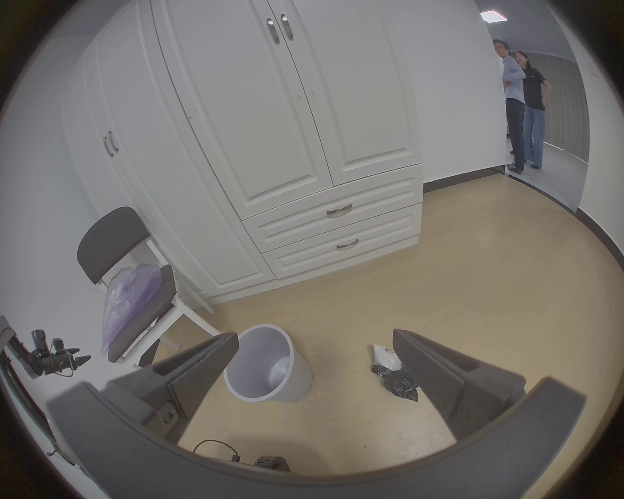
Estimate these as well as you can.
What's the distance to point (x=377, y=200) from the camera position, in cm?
66.9 cm

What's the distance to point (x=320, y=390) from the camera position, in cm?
48.3 cm

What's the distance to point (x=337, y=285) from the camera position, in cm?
83.2 cm

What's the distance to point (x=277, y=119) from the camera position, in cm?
46.3 cm

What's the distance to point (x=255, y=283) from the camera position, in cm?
89.0 cm

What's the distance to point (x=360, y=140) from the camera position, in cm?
52.6 cm

